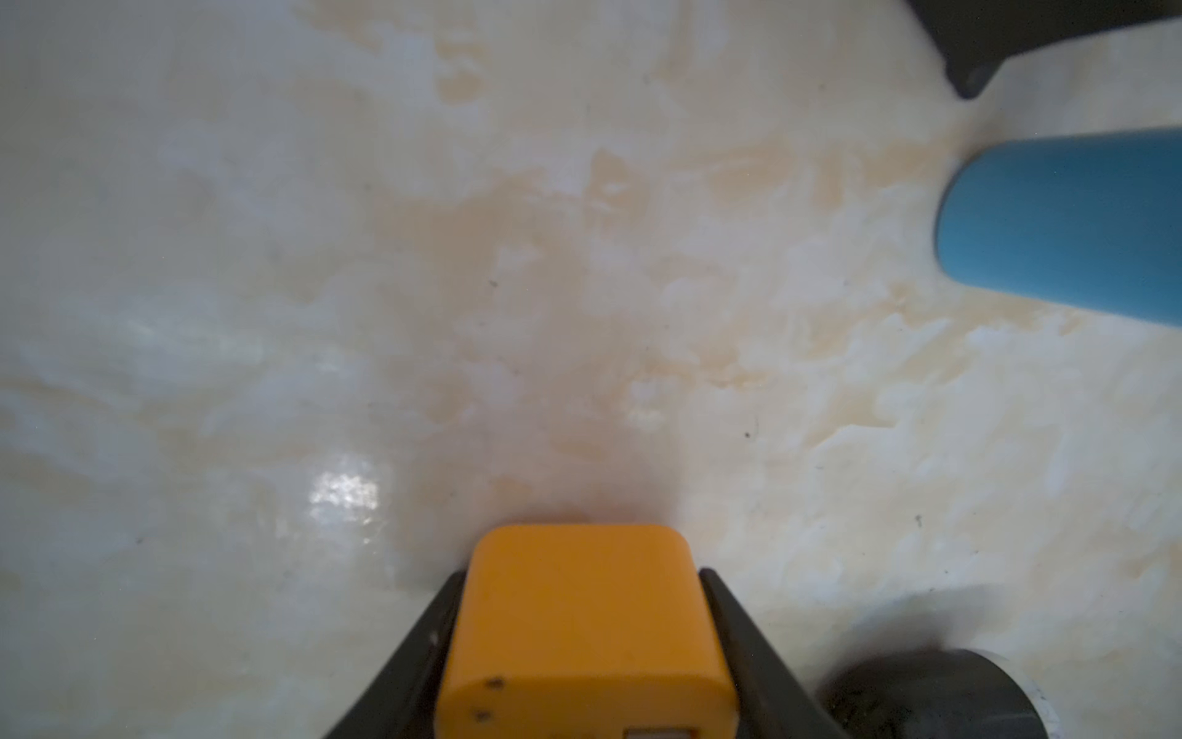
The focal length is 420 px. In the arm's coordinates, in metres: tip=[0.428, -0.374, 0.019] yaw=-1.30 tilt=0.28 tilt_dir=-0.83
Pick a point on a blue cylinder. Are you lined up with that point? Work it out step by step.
Blue cylinder: pixel (1062, 223)
Where the gripper would land: (578, 566)
Offset right in the picture ≈ 0.083 m
Offset up in the picture ≈ 0.075 m
Picture right, in the arm's axes = (cos(yaw), sin(yaw)) = (cos(-1.30), sin(-1.30)) = (0.267, -0.964)
Picture up, in the arm's axes = (-sin(yaw), cos(yaw)) = (0.964, 0.267)
Move = offset right * picture right + offset up * picture up = 0.083 * (0.267, -0.964) + 0.075 * (0.964, 0.267) = (0.094, -0.060) m
Target = tip + move = (0.428, -0.374) + (0.094, -0.060) = (0.522, -0.434) m
Length of the move = sqrt(0.094^2 + (-0.060)^2) = 0.112 m
Lined up (within 0.02 m)? 0.112 >= 0.02, so no
